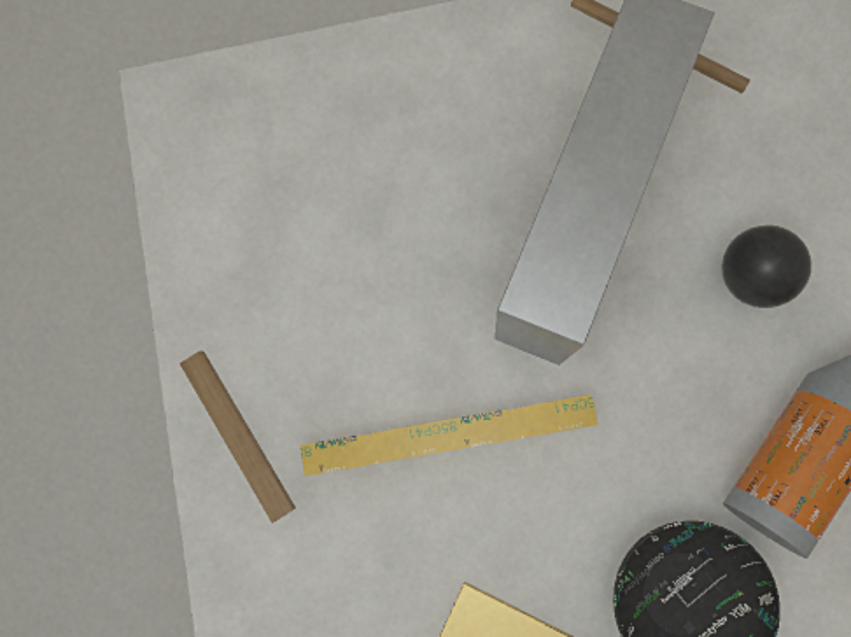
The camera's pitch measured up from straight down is 9°.
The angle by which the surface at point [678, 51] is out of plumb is 90°.
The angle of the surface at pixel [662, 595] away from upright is 90°.
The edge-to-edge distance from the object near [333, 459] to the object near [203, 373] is 0.9 inches.
